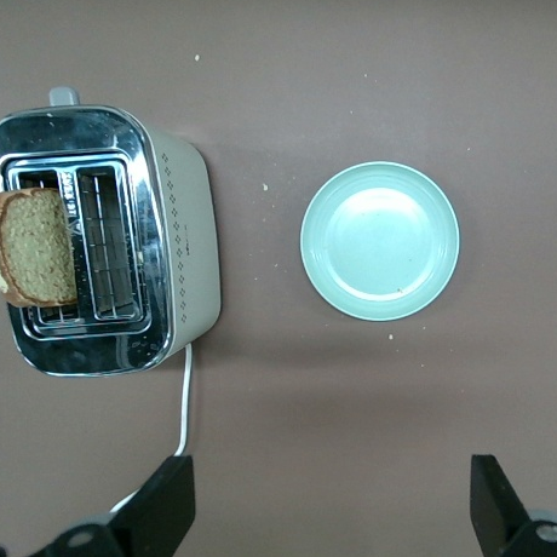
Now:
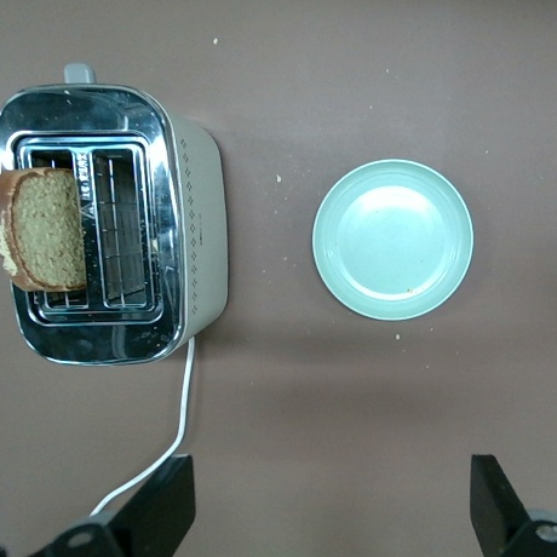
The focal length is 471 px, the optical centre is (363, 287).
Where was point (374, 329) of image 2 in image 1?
[367, 331]
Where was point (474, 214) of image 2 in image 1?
[459, 212]
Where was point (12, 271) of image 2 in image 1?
[3, 289]
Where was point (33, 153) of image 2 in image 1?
[20, 174]
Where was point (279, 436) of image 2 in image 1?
[279, 440]
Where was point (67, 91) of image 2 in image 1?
[49, 114]
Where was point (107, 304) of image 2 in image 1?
[97, 316]
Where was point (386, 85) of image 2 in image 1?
[366, 89]
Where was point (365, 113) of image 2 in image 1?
[346, 118]
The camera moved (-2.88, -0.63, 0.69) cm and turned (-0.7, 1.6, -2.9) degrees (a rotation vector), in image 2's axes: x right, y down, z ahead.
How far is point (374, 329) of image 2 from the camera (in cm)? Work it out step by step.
Same point in image 1: (367, 331)
Lens distortion: small
With the camera's turn undone = (367, 331) rotated by (0.7, -1.6, 2.9) degrees = (352, 325)
Disparity in x = 352 - 374 = -22 px
Pixels from centre = 352 - 363 = -11 px
Depth = (focal length · move right - pixels from centre · move ahead) / disparity = (471 · (-2.88) - (-11) · 0.69) / (-22) = (-1356.48 - (-7.59)) / (-22) = -1348.89 / (-22) = 61.3 cm
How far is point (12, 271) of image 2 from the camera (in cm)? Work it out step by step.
Same point in image 1: (3, 289)
Lens distortion: small
With the camera's turn undone = (3, 289) rotated by (0.7, -1.6, 2.9) degrees = (-18, 264)
Disparity in x = -18 - 12 = -30 px
Pixels from centre = -18 - 363 = -381 px
Depth = (focal length · move right - pixels from centre · move ahead) / disparity = (471 · (-2.88) - (-381) · 0.69) / (-30) = (-1356.48 - (-262.89)) / (-30) = -1093.59 / (-30) = 36.5 cm
